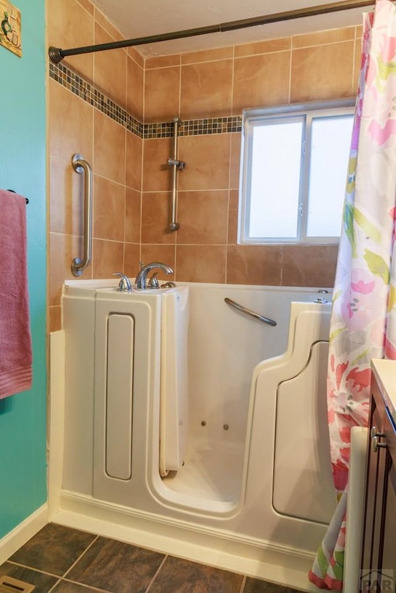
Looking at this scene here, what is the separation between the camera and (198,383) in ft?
7.43

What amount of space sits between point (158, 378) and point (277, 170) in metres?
1.40

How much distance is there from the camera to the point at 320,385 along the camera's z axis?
1.36m

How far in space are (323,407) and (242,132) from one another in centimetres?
156

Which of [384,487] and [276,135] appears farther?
[276,135]

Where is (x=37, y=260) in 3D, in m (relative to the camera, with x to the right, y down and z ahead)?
(-0.66, -0.15, 1.57)

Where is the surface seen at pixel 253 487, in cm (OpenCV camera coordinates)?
(21, 73, 145)

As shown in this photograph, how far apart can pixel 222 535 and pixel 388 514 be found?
98cm

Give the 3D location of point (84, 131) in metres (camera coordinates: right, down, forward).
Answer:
(-0.54, -0.79, 1.81)

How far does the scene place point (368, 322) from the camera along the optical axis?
1.18 m

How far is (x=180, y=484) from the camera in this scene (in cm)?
178

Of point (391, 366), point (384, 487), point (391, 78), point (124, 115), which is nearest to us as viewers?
point (384, 487)

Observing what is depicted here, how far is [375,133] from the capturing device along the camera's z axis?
1168mm

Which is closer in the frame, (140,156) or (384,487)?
(384,487)

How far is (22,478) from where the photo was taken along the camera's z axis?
1538mm

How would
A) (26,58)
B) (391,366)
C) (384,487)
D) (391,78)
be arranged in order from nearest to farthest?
(384,487) < (391,366) < (391,78) < (26,58)

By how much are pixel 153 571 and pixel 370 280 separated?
1293 millimetres

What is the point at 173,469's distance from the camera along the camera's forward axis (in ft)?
5.84

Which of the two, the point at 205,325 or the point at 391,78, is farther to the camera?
the point at 205,325

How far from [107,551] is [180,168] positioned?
1946 millimetres

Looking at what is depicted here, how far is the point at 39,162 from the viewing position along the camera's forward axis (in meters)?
1.54

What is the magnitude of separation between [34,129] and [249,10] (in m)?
1.21

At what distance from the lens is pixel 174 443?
68.4 inches
